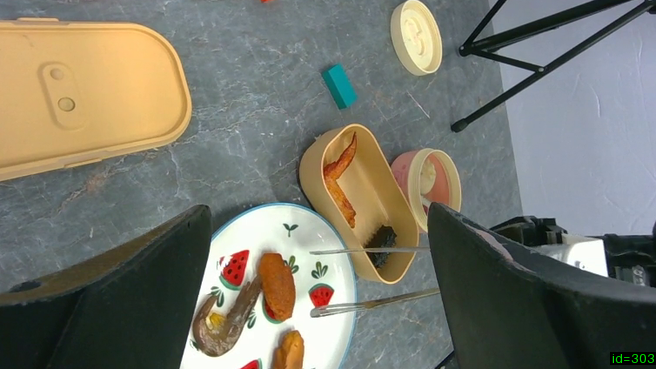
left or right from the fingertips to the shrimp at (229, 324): Left
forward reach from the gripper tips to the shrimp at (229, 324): 2 centimetres
